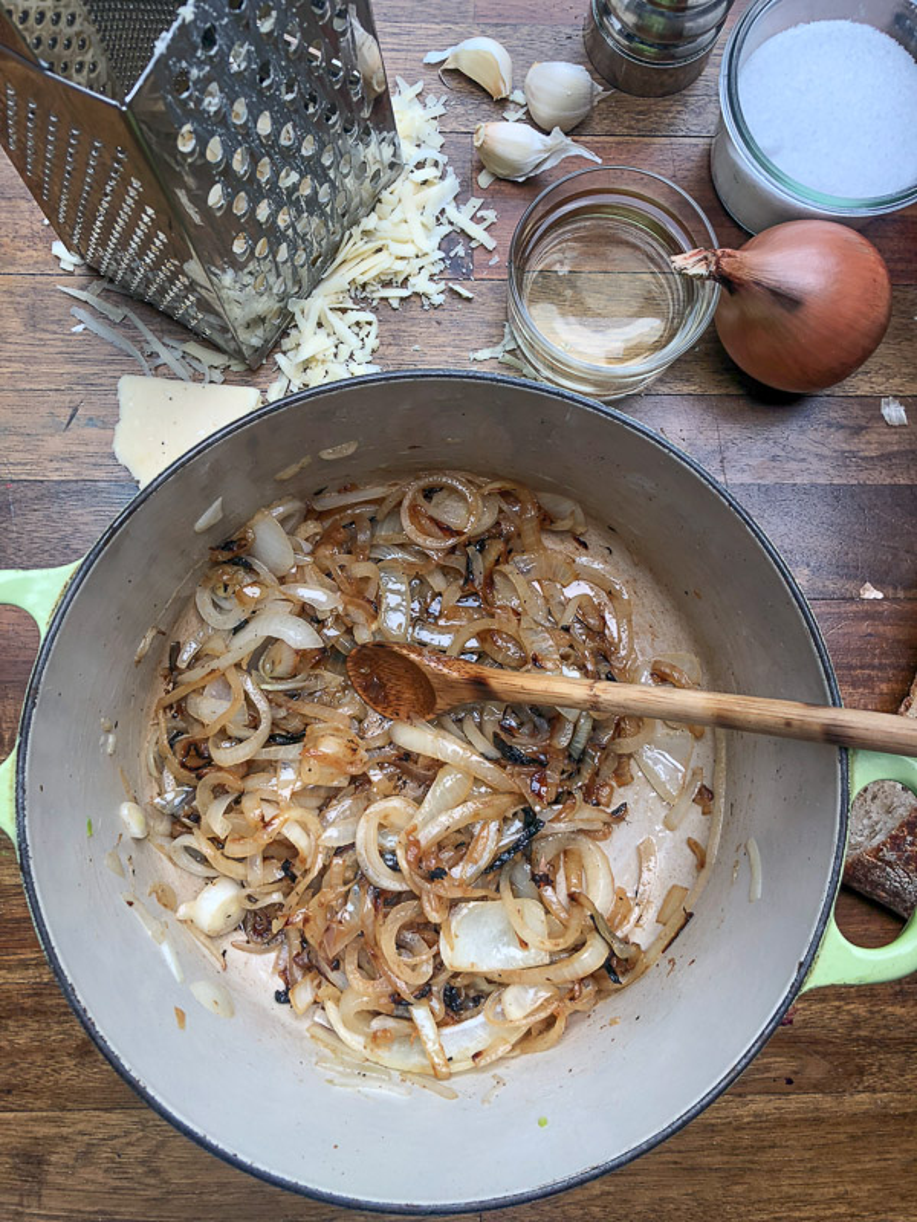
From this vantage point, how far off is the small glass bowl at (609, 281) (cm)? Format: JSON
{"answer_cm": 50.5}
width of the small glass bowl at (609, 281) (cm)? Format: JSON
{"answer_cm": 8.2}
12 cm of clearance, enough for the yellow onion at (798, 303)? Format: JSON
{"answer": true}
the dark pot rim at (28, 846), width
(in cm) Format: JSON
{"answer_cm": 26.0}
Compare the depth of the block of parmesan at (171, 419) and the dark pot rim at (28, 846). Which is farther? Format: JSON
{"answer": "block of parmesan"}
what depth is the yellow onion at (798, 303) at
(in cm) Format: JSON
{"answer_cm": 45.1}
